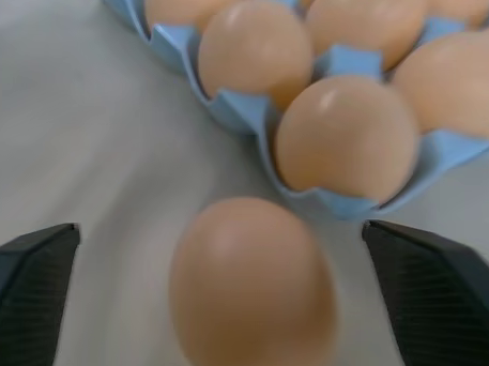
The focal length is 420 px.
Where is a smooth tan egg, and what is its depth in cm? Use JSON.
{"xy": [372, 10], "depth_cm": 16.0}
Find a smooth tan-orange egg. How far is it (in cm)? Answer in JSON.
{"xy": [347, 139], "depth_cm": 12.0}
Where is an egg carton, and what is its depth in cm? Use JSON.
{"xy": [451, 149], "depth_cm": 13.9}
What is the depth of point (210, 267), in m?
0.098
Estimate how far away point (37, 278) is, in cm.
7.5
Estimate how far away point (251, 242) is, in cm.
10.0
